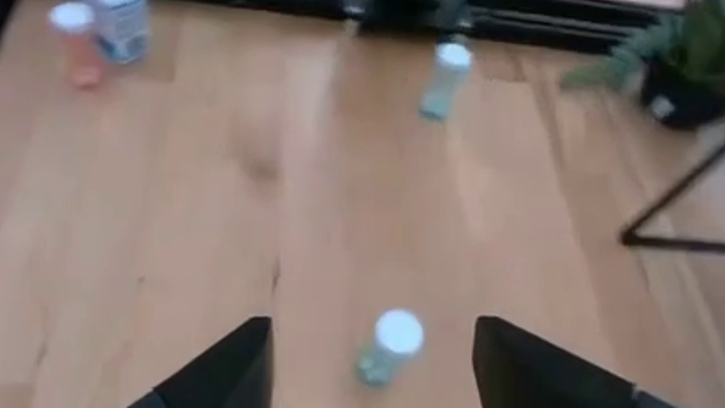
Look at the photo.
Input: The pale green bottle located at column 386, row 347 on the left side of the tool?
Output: nope
